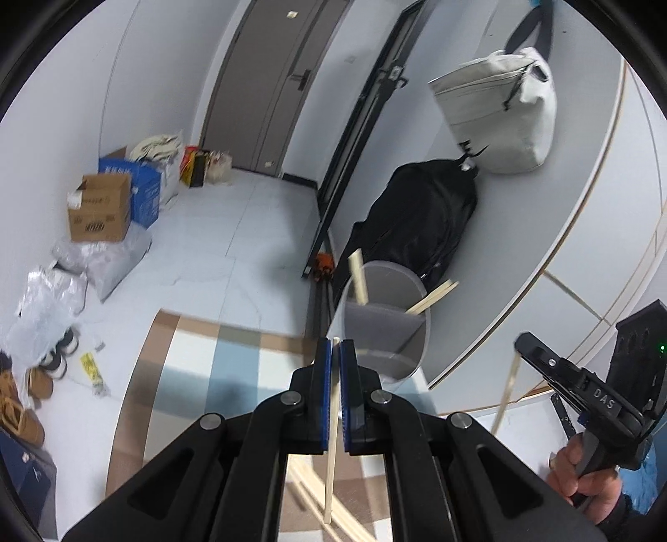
Need depth of the surface at (303, 378) from the camera. (in centimetres) -> about 9.5 centimetres
is the surface at (379, 111) further away than 200 centimetres from cam
Yes or no? -> no
Work out how far the surface at (346, 228) is from the camera's viewpoint. (in centimetres) -> about 128.7 centimetres
